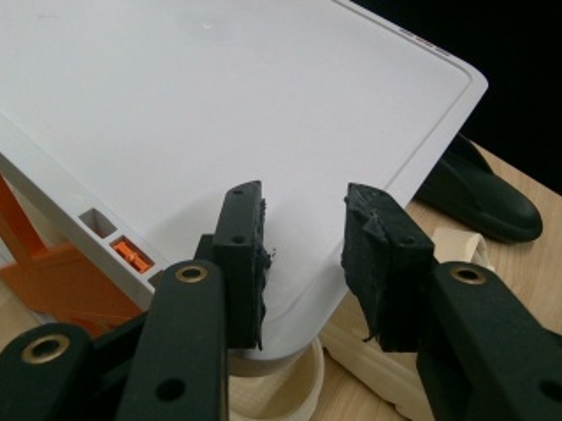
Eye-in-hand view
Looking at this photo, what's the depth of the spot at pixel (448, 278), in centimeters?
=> 7.0 centimeters
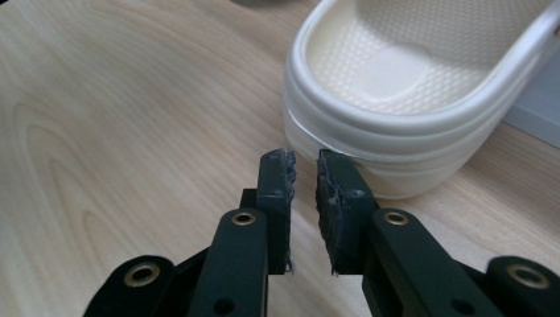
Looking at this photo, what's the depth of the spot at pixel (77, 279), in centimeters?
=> 14.1 centimeters
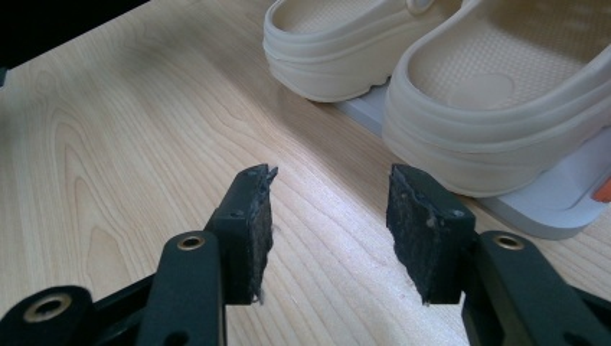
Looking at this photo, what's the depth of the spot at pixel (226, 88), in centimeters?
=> 27.8 centimeters
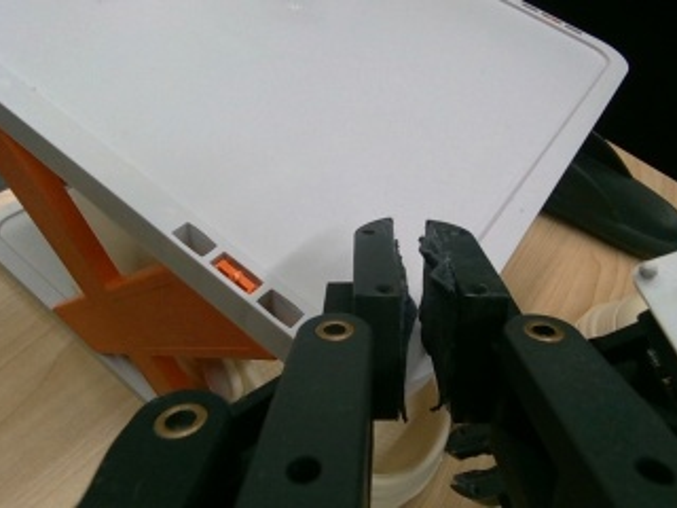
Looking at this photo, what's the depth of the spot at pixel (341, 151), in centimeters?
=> 14.2 centimeters
